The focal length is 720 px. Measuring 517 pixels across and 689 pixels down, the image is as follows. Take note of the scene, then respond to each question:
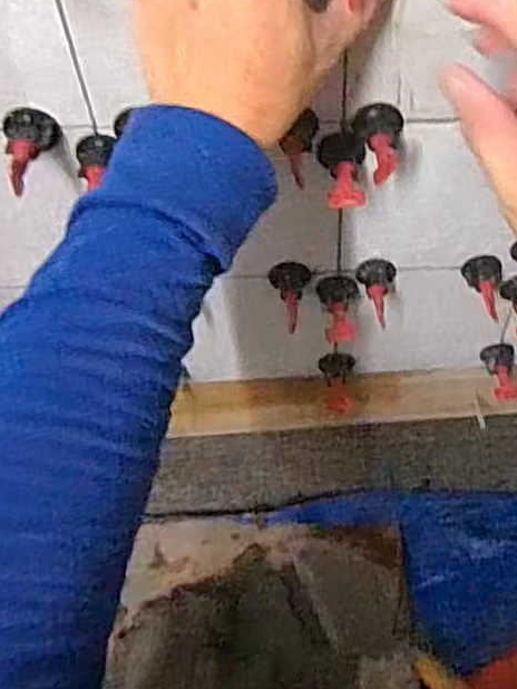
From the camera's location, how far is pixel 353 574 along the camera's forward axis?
3.067 feet

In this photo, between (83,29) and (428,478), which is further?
(428,478)

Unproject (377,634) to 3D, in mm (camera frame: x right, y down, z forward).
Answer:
(148, 341, 907)

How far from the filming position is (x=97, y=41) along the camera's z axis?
38.6 centimetres

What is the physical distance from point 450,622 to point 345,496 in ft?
0.64

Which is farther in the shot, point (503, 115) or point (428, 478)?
point (428, 478)

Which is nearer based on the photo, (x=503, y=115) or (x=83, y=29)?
(x=503, y=115)

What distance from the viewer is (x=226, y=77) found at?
0.995 feet

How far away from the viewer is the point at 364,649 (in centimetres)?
89.8

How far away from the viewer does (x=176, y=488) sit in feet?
3.00

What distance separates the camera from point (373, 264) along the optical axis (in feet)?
1.79

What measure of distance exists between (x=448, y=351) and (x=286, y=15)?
0.43m

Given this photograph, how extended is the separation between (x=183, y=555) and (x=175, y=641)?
10.6 cm

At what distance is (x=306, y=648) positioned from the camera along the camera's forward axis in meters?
0.90

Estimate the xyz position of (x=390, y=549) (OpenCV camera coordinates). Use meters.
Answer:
(0.174, 0.256, 0.949)

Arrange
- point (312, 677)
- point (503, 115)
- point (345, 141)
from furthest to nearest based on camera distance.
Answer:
1. point (312, 677)
2. point (345, 141)
3. point (503, 115)

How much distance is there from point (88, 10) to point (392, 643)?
791mm

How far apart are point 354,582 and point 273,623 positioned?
4.21 inches

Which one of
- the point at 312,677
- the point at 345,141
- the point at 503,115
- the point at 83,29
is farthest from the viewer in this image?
the point at 312,677

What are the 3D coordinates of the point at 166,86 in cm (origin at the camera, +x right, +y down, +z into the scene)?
(-4.2, -11.9, 32.4)

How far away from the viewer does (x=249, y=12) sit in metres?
0.29

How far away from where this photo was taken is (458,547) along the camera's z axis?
94.7 centimetres

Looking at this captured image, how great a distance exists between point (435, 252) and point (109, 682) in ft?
2.06
